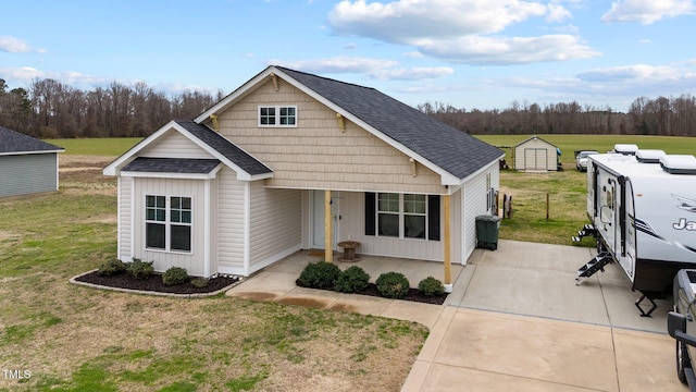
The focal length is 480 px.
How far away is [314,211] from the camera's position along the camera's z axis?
14.3 m

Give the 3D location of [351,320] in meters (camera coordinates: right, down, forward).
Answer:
(0.07, 2.30, 8.87)

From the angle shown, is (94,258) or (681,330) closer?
(681,330)

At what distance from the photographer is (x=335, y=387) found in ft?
21.2

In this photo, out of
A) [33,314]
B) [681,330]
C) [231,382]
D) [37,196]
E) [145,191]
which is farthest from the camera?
[37,196]

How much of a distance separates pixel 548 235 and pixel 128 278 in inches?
514

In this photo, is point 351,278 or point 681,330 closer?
point 681,330

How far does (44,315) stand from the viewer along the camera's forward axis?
9164 millimetres

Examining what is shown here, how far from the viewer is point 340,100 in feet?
39.4

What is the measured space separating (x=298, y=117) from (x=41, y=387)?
757cm

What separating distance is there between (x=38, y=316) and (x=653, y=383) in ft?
33.9

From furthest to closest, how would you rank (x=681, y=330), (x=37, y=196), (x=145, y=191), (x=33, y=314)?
(x=37, y=196) → (x=145, y=191) → (x=33, y=314) → (x=681, y=330)

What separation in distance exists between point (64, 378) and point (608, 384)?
24.4 feet

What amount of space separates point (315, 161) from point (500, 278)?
5.24 metres

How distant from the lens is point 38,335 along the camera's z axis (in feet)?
26.9

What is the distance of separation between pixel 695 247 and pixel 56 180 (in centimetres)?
3110

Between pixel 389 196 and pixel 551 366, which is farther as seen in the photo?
pixel 389 196

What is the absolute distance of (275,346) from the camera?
25.4 feet

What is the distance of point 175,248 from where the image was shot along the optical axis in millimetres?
11477

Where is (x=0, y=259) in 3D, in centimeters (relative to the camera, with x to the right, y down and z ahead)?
(-970, 178, 1340)

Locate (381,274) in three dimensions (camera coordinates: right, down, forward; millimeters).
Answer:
(756, 1797, 10938)

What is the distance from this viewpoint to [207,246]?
11211 mm

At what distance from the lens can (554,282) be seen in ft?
36.4
